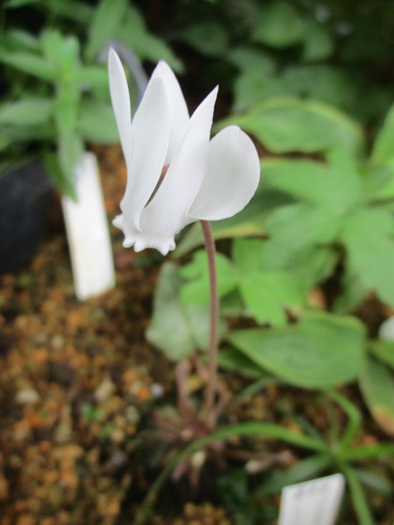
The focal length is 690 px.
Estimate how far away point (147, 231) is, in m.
0.121
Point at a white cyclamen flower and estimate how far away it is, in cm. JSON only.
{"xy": [178, 161], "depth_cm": 11.2}
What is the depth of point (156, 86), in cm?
10.8
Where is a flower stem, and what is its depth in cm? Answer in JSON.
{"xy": [212, 321], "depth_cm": 15.5}
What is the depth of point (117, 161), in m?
0.284
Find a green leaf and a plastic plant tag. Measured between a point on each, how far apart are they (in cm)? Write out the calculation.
Green leaf: at (298, 127), depth ≈ 24.1 cm
Plastic plant tag: at (89, 232), depth ≈ 21.9 cm
Offset in the image plane ≈ 7.9 cm
Depth offset = 24.1 − 21.9 = 2.2 cm
Distance = √(offset in the image plane² + depth offset²) = √(7.9² + 2.2²) = 8.2 cm
